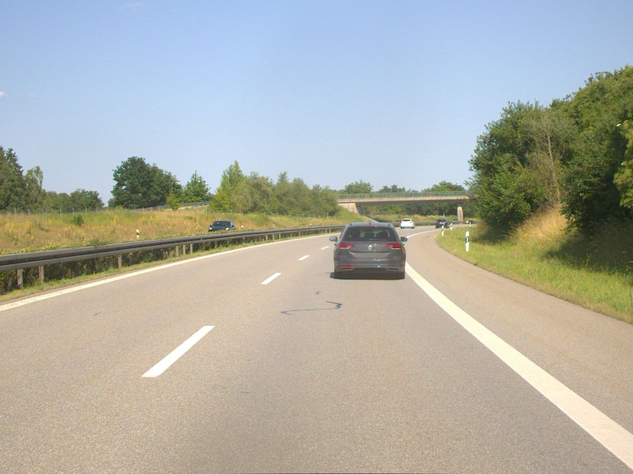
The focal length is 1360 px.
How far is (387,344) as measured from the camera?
16144 mm

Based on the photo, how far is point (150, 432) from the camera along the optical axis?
954 centimetres

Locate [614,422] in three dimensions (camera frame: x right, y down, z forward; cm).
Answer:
(229, 142, 1040)

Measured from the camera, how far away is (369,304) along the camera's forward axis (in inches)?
913

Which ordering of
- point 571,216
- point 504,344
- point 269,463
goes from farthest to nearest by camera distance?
1. point 571,216
2. point 504,344
3. point 269,463

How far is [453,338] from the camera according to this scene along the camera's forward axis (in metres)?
16.9

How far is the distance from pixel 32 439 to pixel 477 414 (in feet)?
11.2

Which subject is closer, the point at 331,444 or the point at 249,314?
the point at 331,444

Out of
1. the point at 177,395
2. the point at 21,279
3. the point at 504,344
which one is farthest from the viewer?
the point at 21,279

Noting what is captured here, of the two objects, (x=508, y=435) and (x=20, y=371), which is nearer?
(x=508, y=435)

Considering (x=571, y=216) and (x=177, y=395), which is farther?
(x=571, y=216)

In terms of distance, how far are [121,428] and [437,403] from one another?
2.78 meters

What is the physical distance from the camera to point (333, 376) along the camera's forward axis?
42.1ft

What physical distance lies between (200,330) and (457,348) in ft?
12.3

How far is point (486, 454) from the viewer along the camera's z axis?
870 cm

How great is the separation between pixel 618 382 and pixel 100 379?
4.79m

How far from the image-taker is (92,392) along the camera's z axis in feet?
37.9

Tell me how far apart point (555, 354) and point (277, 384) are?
419 centimetres

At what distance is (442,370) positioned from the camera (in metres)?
13.4

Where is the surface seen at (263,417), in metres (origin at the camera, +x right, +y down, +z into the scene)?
(-0.40, 1.35, 10.18)

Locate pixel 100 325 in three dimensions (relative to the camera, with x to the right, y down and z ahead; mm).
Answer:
(-2907, 1187, 18314)

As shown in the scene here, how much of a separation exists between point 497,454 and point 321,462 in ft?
3.84

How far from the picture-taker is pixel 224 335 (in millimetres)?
17017
